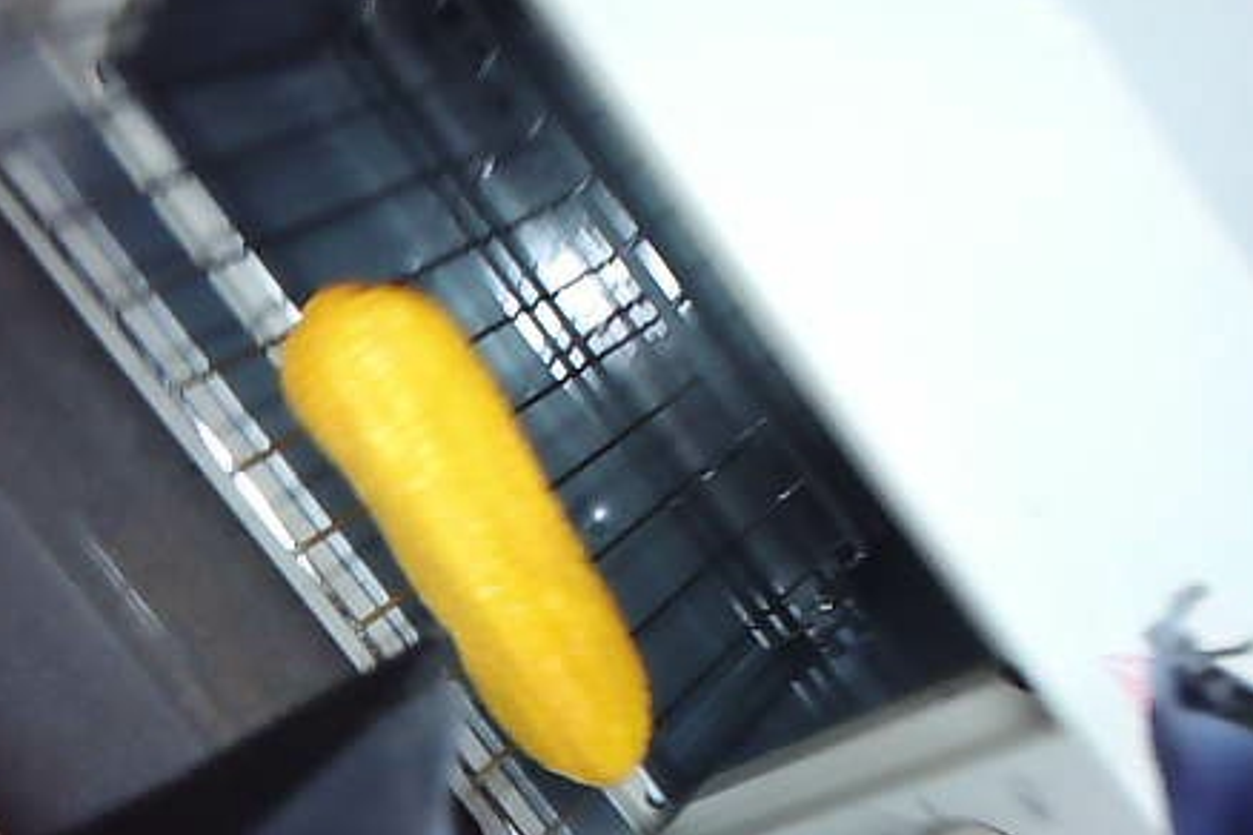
(1) Quick check: width of the corn in cm?
Solution: It measures about 3.9 centimetres.
(2) From this vantage point, how far off is the oven in cm?
Solution: It's about 33.3 centimetres away.
